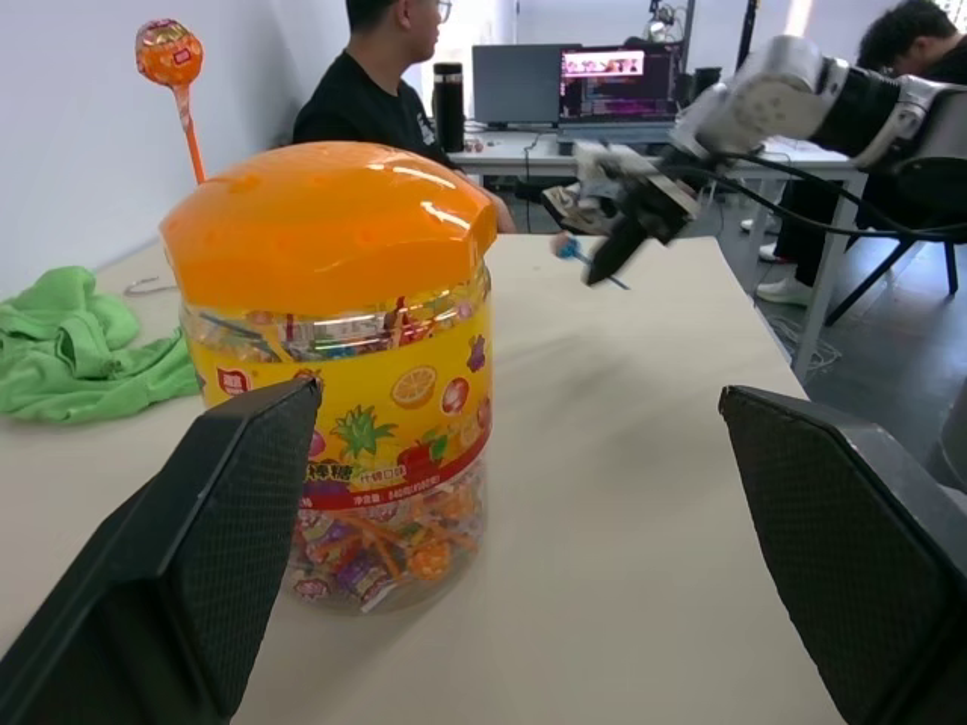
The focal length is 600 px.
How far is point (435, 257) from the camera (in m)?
0.215
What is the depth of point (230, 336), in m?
0.224
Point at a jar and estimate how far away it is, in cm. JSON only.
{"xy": [339, 349], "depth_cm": 21.5}
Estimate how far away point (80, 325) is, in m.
0.512
